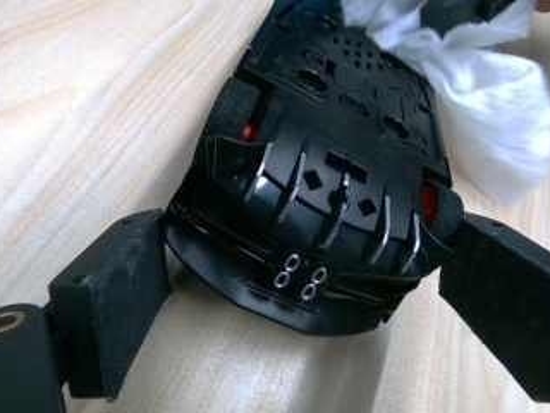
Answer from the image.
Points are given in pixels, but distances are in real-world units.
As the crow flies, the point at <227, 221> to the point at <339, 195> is 24 mm.
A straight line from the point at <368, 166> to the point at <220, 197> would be 34 mm long.
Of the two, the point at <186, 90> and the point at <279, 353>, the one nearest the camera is the point at <279, 353>.
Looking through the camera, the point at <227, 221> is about 80 mm away.
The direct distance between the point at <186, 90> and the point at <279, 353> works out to 98 mm.
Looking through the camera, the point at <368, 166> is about 84 mm away.
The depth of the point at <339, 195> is 78 mm.
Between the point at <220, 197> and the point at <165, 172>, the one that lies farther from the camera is the point at <165, 172>.
